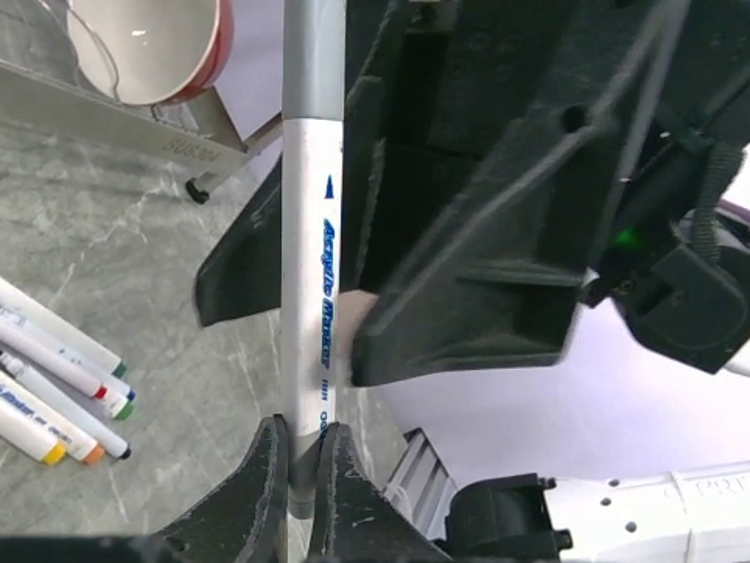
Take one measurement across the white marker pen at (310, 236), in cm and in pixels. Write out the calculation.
Real span: about 1.2 cm
Endpoints: (283, 236), (340, 236)
Apparent span = 340 - 283 = 57 px
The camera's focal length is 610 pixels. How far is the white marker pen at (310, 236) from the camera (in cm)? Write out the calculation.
Depth = focal length * real span / apparent span = 610 * 1.2 / 57 = 12.8 cm
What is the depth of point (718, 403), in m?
0.623
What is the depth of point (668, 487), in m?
0.385
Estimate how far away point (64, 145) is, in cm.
40.7
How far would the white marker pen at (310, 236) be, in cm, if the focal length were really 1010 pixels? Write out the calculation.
Depth = focal length * real span / apparent span = 1010 * 1.2 / 57 = 21.3 cm
